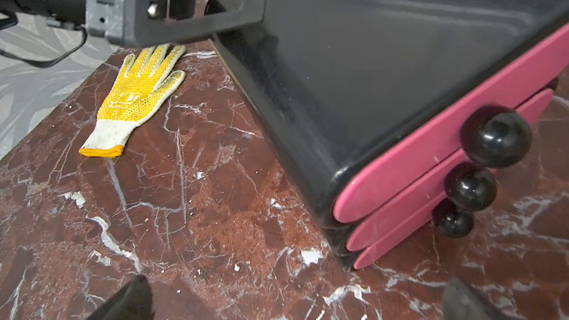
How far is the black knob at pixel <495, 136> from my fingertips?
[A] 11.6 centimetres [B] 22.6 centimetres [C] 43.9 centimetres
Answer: [A] 11.6 centimetres
